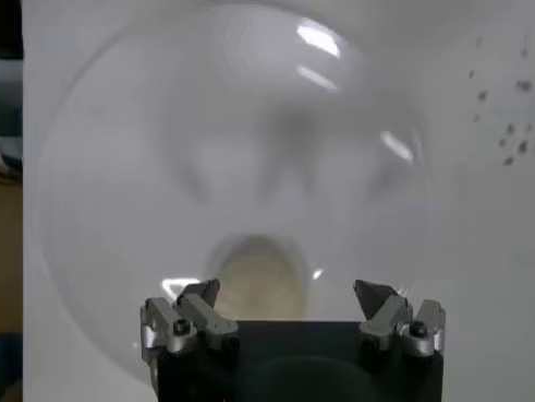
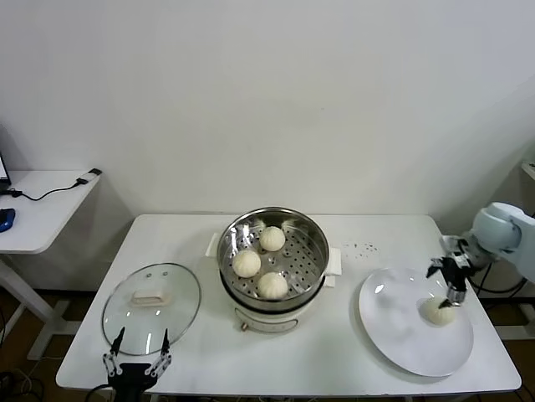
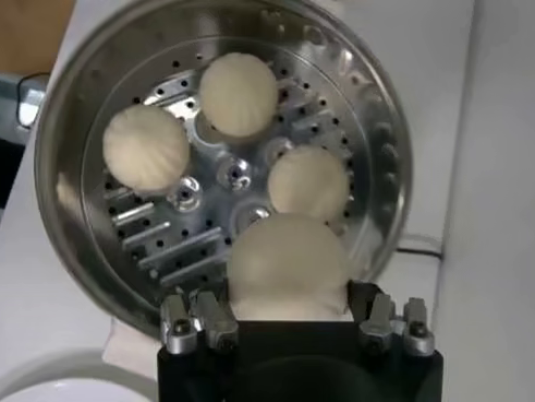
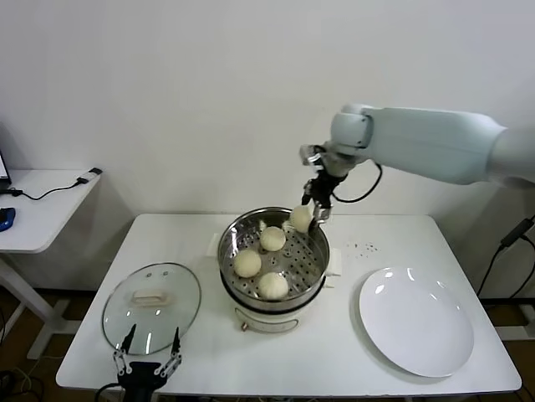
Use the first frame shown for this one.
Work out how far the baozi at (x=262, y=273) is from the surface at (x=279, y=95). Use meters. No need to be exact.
~0.15 m
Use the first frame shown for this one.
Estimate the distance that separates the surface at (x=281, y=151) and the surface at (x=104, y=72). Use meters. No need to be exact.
About 0.16 m, straight-line.
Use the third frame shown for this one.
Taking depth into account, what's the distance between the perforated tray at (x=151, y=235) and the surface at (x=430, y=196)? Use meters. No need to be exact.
Around 0.40 m, point to point.
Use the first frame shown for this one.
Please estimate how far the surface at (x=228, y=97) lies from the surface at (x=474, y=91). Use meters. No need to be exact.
About 0.22 m.
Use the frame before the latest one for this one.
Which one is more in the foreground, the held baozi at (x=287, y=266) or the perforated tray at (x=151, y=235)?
The held baozi is closest.
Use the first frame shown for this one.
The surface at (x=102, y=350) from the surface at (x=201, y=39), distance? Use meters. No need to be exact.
It comes to 0.27 m.
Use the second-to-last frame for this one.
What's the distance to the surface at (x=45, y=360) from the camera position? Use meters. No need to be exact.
About 0.44 m.
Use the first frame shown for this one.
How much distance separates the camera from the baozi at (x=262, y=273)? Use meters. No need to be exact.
The baozi at (x=262, y=273) sits about 0.31 m away.
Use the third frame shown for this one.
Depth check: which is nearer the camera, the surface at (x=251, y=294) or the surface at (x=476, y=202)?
Pretty sure it's the surface at (x=251, y=294).
